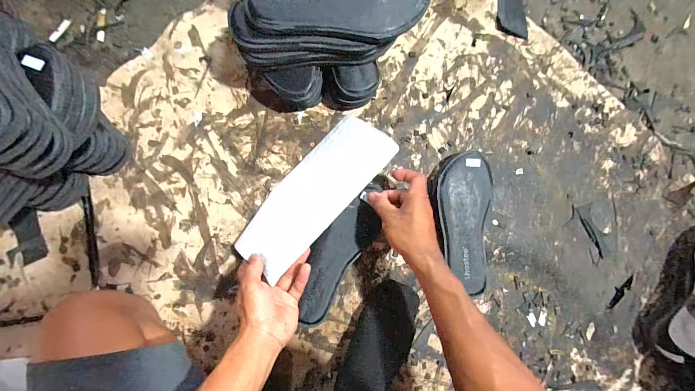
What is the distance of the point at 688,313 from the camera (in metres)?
0.497

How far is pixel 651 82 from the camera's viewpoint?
1.922ft

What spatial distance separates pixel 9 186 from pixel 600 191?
904mm

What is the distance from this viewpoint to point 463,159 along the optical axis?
503 mm

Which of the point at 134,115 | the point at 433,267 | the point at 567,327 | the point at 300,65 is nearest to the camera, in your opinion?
the point at 433,267

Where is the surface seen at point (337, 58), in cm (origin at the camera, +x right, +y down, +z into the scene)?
(-1.4, -19.9, 43.5)

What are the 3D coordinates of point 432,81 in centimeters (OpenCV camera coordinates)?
(15.2, -20.3, 53.2)

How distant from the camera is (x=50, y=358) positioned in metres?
0.345

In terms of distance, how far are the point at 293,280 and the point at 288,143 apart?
22.8 cm

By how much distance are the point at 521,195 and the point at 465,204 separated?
125mm

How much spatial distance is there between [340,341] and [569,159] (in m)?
0.531

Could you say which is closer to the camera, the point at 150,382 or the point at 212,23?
the point at 150,382

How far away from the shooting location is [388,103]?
1.741 feet

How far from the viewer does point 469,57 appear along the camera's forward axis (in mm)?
551

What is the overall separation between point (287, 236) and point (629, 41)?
0.759m

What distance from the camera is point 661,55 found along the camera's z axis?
59.7cm

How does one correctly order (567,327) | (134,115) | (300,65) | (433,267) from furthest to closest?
(567,327), (134,115), (300,65), (433,267)

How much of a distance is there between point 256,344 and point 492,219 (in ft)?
1.397

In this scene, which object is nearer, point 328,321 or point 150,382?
point 150,382

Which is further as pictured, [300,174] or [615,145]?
[615,145]

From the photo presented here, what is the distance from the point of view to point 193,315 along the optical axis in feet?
1.575

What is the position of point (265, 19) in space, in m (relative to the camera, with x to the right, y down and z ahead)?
(-0.108, -0.232, 0.394)

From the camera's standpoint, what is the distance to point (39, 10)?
18.82 inches
